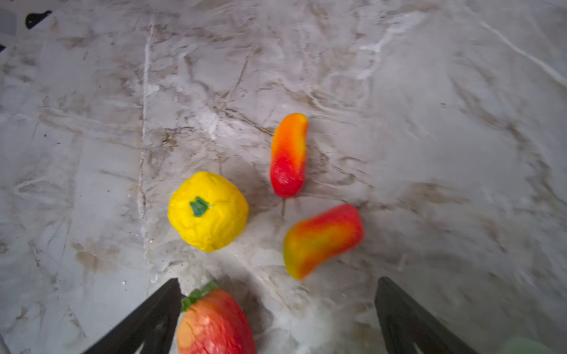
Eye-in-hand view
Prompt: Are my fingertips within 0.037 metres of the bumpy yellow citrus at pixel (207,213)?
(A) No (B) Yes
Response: A

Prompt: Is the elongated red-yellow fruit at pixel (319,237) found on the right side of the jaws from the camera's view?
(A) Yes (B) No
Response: A

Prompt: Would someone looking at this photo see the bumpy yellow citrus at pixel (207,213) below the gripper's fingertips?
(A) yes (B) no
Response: B

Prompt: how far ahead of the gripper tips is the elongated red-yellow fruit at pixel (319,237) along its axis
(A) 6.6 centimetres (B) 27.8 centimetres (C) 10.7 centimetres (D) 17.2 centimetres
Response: A

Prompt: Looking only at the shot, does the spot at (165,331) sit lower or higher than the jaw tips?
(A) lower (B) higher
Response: A

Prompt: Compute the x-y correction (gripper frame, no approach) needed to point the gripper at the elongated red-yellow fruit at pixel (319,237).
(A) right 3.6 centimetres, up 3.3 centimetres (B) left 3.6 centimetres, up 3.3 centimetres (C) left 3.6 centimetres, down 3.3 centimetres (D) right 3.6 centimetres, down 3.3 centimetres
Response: D

